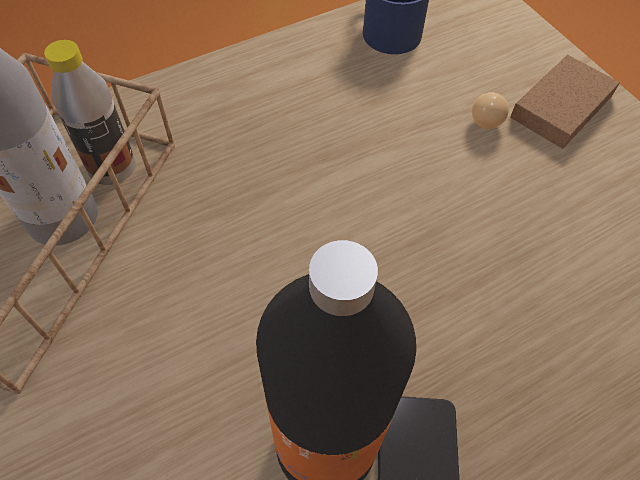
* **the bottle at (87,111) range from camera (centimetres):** 57.7
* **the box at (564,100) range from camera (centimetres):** 71.8
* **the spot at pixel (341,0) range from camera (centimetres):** 201.4
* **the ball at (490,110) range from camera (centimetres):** 69.2
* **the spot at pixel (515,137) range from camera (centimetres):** 71.9
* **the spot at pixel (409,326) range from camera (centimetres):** 32.3
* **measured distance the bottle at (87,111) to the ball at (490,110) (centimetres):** 44.1
